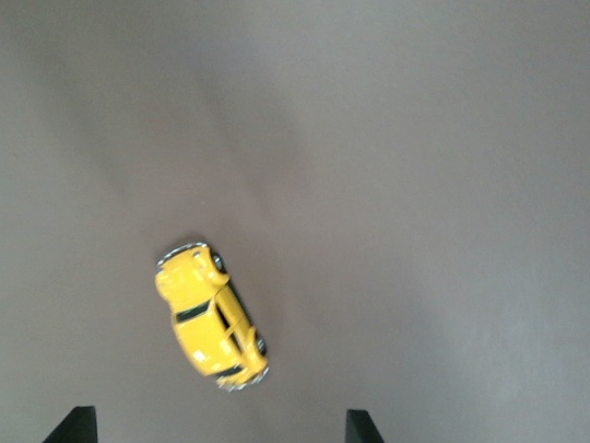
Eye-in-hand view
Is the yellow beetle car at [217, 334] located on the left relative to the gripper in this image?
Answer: Yes.
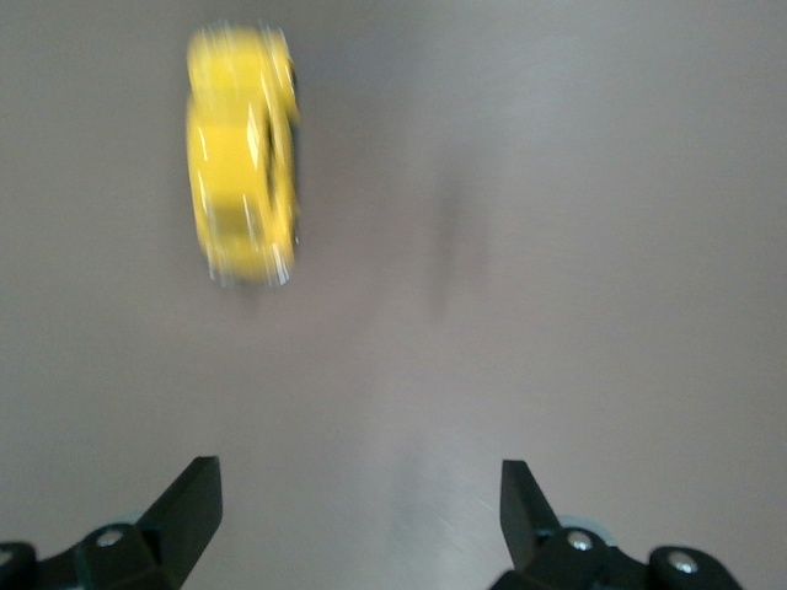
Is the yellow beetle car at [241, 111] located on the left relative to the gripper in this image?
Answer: Yes.
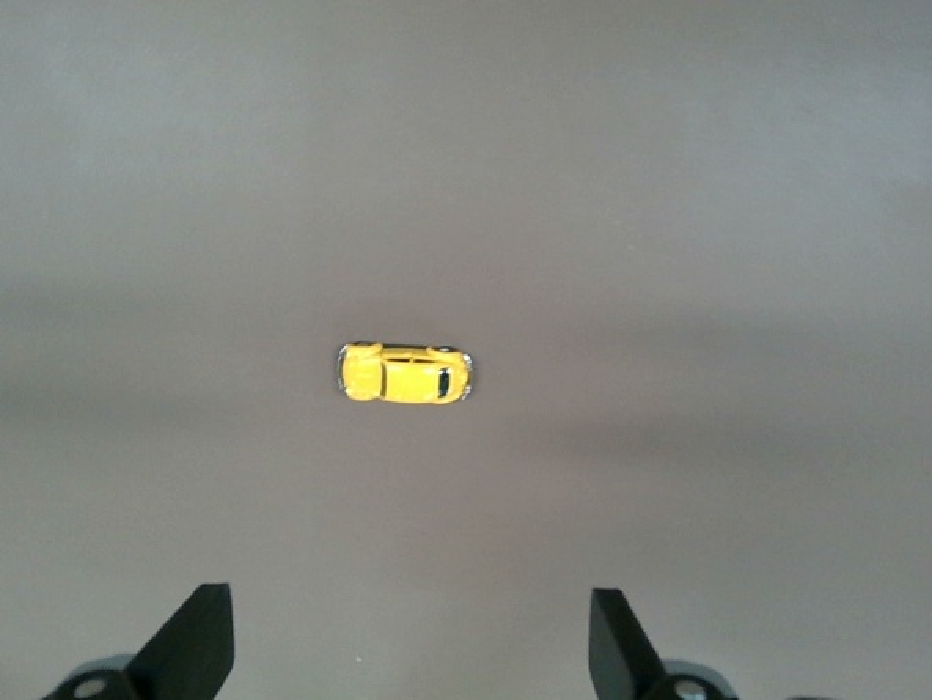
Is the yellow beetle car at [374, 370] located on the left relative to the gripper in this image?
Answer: Yes.
